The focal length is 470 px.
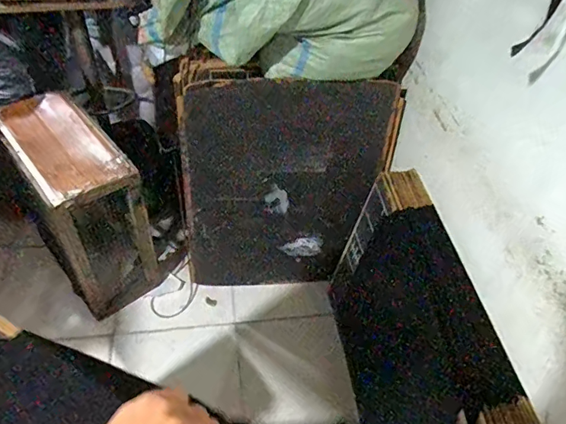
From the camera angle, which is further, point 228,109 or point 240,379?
point 240,379

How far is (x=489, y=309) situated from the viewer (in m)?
1.008

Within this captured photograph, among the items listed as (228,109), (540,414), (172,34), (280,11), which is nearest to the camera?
(540,414)

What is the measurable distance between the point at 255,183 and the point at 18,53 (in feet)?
2.949

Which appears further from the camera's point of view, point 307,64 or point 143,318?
point 143,318

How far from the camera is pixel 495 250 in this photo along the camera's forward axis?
38.49 inches

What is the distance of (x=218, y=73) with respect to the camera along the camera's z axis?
4.116 ft

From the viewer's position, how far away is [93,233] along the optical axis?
1535mm

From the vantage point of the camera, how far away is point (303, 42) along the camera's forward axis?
1149 mm

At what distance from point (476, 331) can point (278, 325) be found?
802 mm

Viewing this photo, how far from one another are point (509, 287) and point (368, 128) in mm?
690

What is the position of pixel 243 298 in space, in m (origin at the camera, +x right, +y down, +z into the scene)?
(-0.141, 0.312, 1.680)

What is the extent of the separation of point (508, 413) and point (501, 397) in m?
0.030

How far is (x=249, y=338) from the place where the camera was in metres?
1.645

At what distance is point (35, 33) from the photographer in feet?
5.100

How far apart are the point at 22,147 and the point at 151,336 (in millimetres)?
718

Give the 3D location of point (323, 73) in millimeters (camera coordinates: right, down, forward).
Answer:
(109, -369, 1246)

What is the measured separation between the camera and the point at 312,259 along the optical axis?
166.4 centimetres

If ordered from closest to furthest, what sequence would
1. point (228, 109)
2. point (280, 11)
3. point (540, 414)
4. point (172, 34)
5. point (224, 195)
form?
point (540, 414) → point (280, 11) → point (172, 34) → point (228, 109) → point (224, 195)

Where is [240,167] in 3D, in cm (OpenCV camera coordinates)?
(-13.2, -14.0, 146.4)

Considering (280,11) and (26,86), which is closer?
(280,11)

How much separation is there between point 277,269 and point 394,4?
37.30 inches

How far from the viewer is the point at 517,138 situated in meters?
0.907
